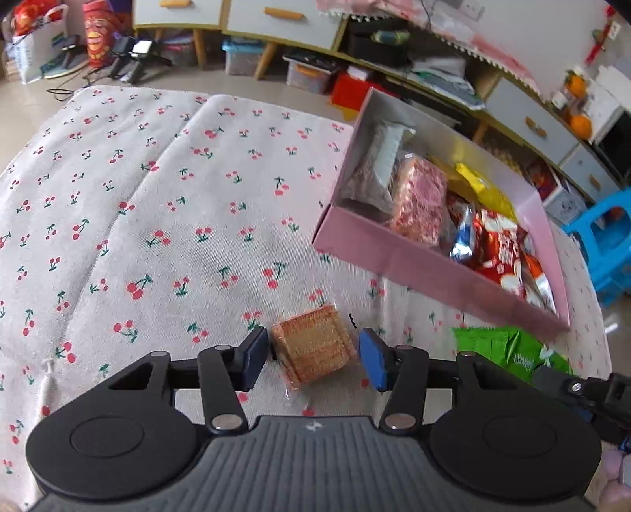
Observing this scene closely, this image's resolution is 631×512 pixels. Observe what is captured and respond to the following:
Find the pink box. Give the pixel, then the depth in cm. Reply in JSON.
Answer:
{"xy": [414, 268], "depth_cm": 18.4}

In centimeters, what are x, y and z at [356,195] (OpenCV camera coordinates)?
(3.2, -5.4, 21.3)

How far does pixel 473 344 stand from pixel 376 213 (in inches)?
4.84

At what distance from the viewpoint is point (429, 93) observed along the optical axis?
0.786 m

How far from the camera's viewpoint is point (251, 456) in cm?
4.9

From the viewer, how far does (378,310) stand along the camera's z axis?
7.40 inches

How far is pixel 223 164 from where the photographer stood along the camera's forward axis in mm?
216

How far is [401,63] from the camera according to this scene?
72.8 cm

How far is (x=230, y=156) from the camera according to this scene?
222 mm

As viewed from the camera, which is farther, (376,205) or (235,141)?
(235,141)

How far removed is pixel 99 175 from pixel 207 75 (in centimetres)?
92.3

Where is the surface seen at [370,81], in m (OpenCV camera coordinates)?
(0.188, -0.612, 0.815)

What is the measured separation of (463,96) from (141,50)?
1.101 m

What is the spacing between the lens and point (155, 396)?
64 mm

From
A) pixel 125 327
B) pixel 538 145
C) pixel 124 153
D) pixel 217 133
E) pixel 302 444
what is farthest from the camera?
pixel 538 145

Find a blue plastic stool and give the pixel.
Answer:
(607, 240)

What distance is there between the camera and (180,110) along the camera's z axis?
0.239 metres

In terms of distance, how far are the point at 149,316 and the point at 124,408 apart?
10.4cm

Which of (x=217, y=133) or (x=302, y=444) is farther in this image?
(x=217, y=133)

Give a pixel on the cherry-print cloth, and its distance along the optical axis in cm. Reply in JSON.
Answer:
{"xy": [157, 220], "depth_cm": 17.8}
